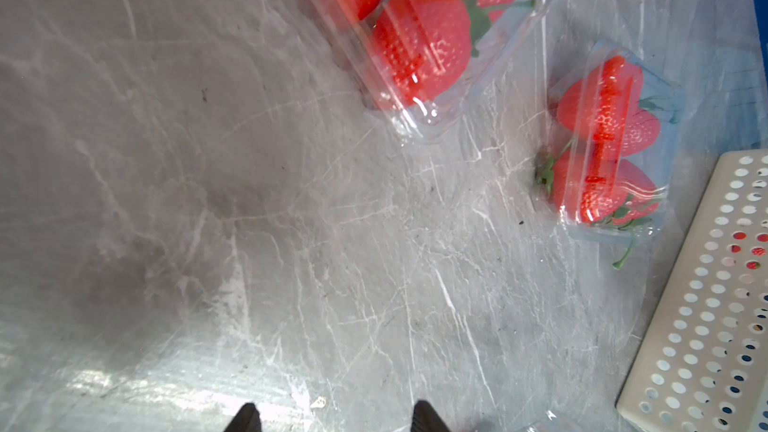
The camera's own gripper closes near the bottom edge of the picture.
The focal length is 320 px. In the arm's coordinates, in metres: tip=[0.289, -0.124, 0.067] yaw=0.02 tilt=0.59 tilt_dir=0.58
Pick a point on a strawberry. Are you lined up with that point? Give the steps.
Strawberry: pixel (421, 31)
Going straight down, the gripper lands at: (279, 342)
Offset right in the picture: about 0.040 m
Offset up in the picture: about 0.112 m
Picture right, in the arm's axes = (cos(yaw), sin(yaw)) = (cos(0.02), sin(0.02)) = (1.000, 0.020)
Picture up, in the arm's axes = (-sin(yaw), cos(yaw)) = (-0.020, 1.000)
Move = offset right * picture right + offset up * picture up = 0.040 * (1.000, 0.020) + 0.112 * (-0.020, 1.000) = (0.038, 0.113) m
Target = tip + move = (0.289, -0.124) + (0.038, 0.113) = (0.327, -0.011) m
Length of the move = sqrt(0.038^2 + 0.113^2) = 0.119 m
Lined up (within 0.02 m)? 0.119 >= 0.02, so no
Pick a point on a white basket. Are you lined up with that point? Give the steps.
White basket: pixel (712, 382)
Going straight down, the gripper lands at: (279, 342)
Offset right in the picture: about 0.392 m
Offset up in the picture: about -0.109 m
Picture right, in the arm's axes = (cos(yaw), sin(yaw)) = (cos(0.02), sin(0.02)) = (1.000, 0.020)
Picture up, in the arm's axes = (-sin(yaw), cos(yaw)) = (-0.020, 1.000)
Move = offset right * picture right + offset up * picture up = 0.392 * (1.000, 0.020) + (-0.109) * (-0.020, 1.000) = (0.394, -0.101) m
Target = tip + move = (0.289, -0.124) + (0.394, -0.101) = (0.683, -0.225) m
Length of the move = sqrt(0.394^2 + (-0.101)^2) = 0.407 m
Lined up (within 0.02 m)? 0.407 >= 0.02, so no
